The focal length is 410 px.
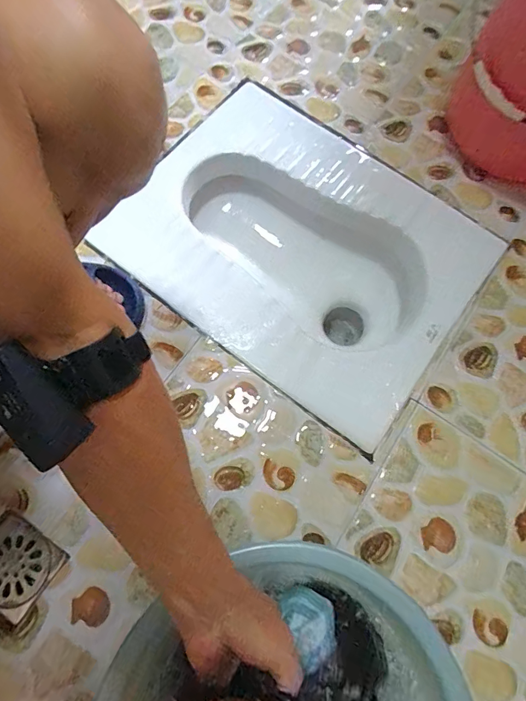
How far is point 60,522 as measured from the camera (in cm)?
49.8

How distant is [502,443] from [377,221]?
38.3cm

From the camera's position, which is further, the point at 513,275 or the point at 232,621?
the point at 513,275

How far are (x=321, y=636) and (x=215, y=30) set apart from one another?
0.971 m

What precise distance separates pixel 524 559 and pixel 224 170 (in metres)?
0.743

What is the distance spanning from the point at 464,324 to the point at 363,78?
517mm

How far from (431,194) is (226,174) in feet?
1.186

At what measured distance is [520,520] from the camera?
0.528m

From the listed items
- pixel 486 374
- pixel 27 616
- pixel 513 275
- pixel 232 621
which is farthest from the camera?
pixel 513 275

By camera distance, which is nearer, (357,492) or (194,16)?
(357,492)

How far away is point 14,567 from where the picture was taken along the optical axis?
0.488 m

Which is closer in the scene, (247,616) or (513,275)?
(247,616)

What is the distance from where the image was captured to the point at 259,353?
0.579 metres

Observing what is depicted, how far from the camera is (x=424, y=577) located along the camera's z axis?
505 mm

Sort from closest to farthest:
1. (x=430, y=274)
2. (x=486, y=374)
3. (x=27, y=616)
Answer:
(x=27, y=616) → (x=486, y=374) → (x=430, y=274)

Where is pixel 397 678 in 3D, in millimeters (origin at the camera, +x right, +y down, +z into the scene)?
(132, 322, 411)

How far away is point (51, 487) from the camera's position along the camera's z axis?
50.3 centimetres

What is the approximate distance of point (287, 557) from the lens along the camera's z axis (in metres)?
0.399

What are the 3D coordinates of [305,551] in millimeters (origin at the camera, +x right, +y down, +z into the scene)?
(41, 193, 398)

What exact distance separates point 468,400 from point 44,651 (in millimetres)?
600

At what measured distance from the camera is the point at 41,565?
1.604 ft

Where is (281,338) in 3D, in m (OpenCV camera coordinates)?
(0.027, -0.018, 0.590)

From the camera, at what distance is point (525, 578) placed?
51.2 cm
